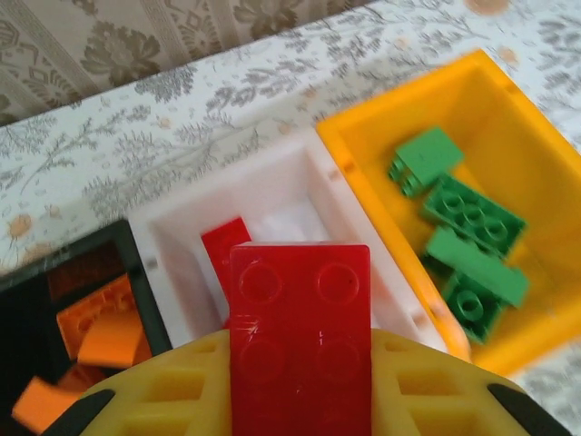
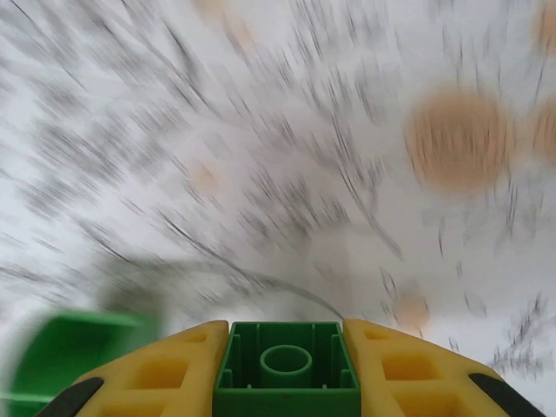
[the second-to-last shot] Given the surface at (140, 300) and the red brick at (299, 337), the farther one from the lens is the surface at (140, 300).
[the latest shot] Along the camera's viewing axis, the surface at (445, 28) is 122mm out.
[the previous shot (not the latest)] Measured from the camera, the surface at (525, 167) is 223mm away.
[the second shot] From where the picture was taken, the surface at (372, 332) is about 82mm away.
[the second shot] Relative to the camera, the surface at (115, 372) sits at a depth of 66mm.
